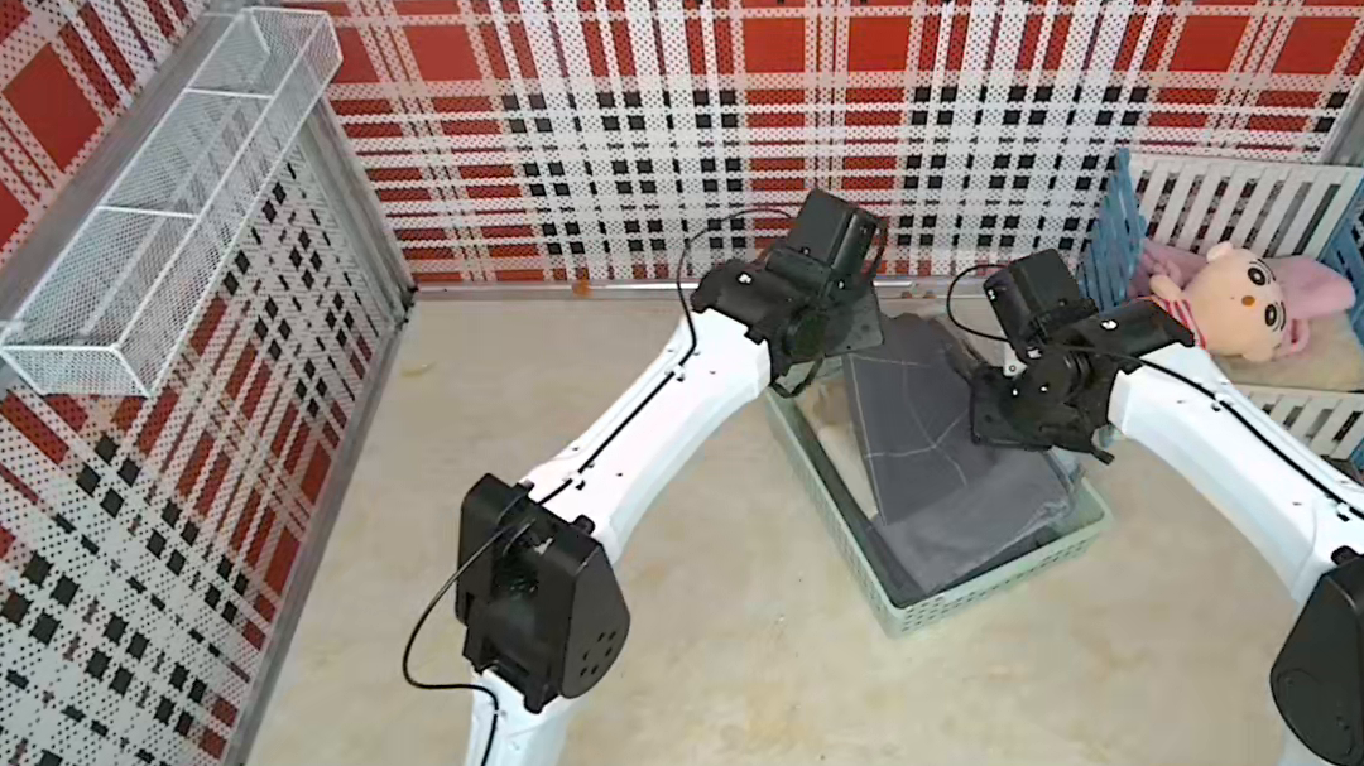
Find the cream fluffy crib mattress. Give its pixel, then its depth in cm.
(1335, 351), 105.2 cm
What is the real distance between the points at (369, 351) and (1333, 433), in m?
1.187
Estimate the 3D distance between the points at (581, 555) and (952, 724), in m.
0.506
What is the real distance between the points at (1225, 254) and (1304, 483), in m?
0.560
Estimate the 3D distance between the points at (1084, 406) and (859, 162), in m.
0.588
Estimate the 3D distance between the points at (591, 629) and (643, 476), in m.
0.093
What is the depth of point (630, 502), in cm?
54.9
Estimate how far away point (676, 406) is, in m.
0.584
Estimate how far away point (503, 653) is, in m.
0.563
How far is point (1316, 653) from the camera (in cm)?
49.2
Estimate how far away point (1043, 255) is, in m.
0.706
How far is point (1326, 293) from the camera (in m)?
1.045
